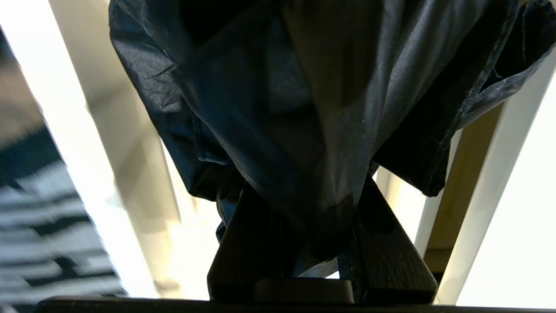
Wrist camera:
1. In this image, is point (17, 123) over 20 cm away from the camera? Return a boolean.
True
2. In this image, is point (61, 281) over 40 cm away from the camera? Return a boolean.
True
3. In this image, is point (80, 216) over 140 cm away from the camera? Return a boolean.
False
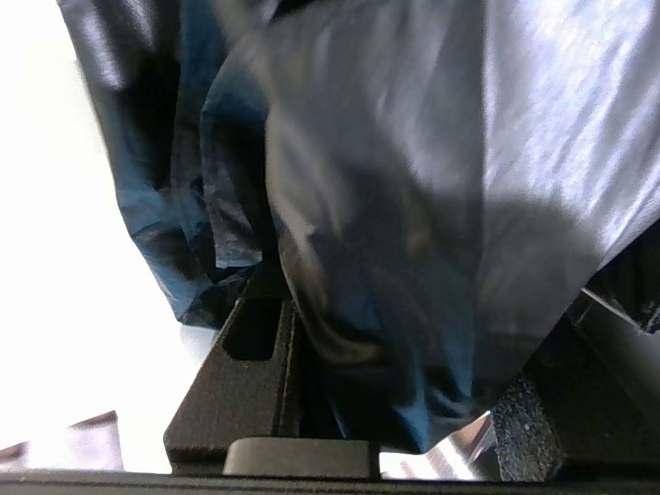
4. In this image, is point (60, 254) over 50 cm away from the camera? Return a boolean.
False
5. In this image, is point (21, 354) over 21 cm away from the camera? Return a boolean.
True
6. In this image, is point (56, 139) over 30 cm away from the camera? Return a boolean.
False
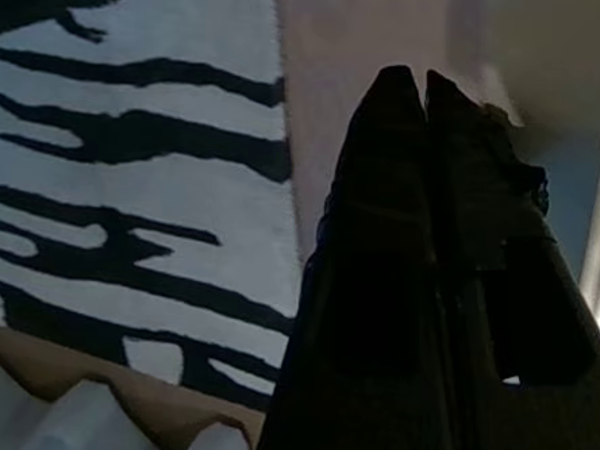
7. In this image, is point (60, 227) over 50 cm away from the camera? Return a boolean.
True
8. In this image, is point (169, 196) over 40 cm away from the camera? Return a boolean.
True
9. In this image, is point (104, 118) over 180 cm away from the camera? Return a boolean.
False
